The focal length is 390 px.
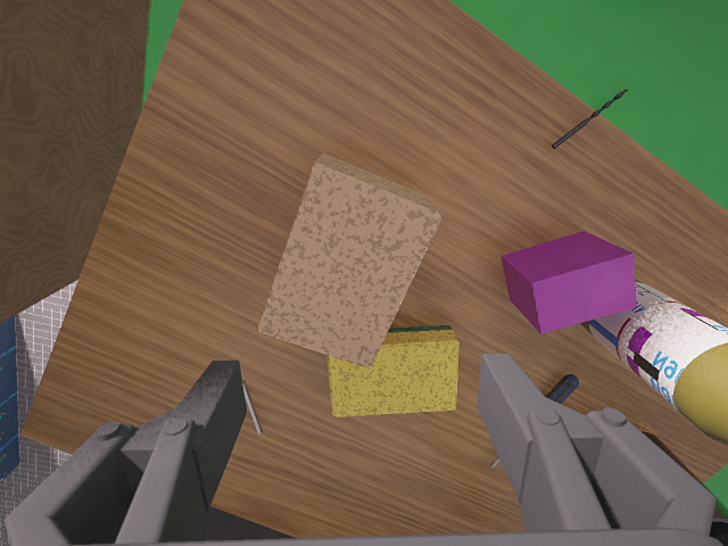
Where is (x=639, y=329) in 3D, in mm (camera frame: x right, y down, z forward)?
(169, 35, 239)

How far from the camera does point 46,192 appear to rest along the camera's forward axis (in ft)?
1.602

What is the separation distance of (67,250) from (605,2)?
66.8 cm

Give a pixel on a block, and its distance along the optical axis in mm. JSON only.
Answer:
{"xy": [570, 281], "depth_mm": 233}

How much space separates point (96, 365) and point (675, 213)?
44.5 cm

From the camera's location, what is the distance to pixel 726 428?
0.186 m

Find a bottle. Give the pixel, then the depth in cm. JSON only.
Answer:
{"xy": [672, 355], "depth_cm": 21.4}

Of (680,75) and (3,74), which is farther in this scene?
(3,74)

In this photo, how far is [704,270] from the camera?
290 millimetres

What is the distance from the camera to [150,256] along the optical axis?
27.4cm

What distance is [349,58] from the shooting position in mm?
234

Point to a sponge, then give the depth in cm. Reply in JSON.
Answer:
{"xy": [399, 375], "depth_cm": 28.5}

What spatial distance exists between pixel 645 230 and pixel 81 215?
682 millimetres

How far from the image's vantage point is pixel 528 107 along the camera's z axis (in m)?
0.247

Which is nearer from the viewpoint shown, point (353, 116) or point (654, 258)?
point (353, 116)

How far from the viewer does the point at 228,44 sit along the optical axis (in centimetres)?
23.0

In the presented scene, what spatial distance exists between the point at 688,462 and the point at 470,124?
37.2 cm

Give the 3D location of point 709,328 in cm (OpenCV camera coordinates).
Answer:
(18.9, 3.0, 21.4)

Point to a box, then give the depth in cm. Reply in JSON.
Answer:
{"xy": [348, 262], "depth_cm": 20.9}

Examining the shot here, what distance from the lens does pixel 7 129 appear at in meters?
0.410

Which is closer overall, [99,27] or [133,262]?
[133,262]
